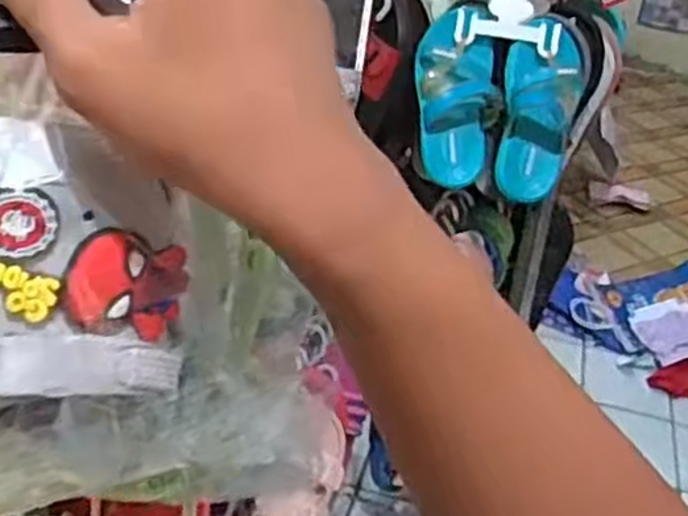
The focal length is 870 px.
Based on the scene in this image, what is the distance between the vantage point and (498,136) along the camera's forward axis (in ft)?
3.044

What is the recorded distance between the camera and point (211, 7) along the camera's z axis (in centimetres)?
24.7

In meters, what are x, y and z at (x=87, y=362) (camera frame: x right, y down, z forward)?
(-0.082, 0.033, 0.297)

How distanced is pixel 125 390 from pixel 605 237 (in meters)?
2.151

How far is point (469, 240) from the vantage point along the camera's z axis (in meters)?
1.096

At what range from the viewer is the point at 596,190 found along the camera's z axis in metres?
2.608

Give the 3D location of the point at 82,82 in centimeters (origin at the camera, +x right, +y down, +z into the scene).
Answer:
(-7.6, -5.2, 25.5)

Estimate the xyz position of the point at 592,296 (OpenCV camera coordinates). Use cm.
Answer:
(61.1, 9.3, 210.9)

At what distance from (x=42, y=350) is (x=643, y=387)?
1.812m

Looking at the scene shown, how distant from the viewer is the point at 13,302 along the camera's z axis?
291mm

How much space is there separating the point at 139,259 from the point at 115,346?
0.097 ft

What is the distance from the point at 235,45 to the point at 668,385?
186.9 centimetres

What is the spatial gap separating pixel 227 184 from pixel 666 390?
1.854 metres

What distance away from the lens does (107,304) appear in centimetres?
29.9

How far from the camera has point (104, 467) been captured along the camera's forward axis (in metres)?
0.354

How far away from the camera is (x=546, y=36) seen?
2.908ft

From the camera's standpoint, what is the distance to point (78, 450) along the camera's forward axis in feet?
1.146
